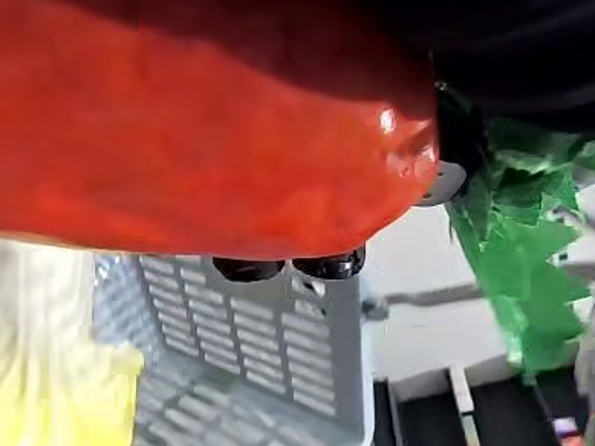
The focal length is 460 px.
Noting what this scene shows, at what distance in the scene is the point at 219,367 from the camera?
34.8 centimetres

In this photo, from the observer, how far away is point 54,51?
0.070 meters

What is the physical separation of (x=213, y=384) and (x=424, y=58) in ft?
1.004

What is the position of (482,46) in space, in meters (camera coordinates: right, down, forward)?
(0.031, -0.029, 0.073)

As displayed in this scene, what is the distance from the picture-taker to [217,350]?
0.339m

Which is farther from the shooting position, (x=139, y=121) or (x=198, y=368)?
(x=198, y=368)

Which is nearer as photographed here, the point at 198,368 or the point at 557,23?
the point at 557,23

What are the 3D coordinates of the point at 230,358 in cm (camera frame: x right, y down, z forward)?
(-4.7, 9.6, 33.6)

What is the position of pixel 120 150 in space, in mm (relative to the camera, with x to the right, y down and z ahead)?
(-27, -11, 76)

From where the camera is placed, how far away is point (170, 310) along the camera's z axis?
0.346 metres

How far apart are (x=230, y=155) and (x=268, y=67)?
0.015m

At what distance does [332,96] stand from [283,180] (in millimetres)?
16

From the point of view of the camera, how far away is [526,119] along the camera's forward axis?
87mm

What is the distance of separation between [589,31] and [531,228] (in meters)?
0.064

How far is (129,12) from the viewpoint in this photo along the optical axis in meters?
0.072

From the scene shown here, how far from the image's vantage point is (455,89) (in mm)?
90

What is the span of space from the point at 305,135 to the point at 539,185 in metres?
0.062

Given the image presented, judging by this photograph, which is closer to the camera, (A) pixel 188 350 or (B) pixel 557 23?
(B) pixel 557 23

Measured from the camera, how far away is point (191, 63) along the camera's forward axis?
7.4 centimetres

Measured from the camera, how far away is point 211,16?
0.074m

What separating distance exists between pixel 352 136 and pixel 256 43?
0.022m
